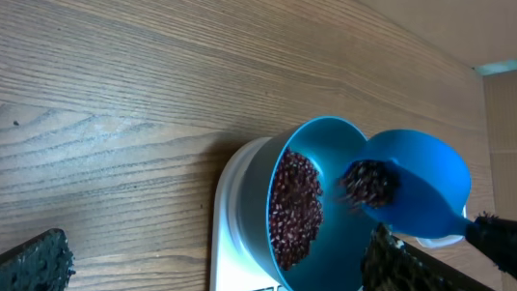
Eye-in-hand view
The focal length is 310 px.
The distance between the lens and the small blue scoop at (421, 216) is 9.1 in.
The lateral and vertical move bringing the gripper in line with the scale at (245, 289) is 0.9 in to the right and 8.1 in down.
To touch the bowl at (322, 279), the robot must shift its gripper 3.8 in to the right, 7.5 in down and 5.6 in forward.
Looking through the camera, the scale at (245, 289) is about 12.4 in away.
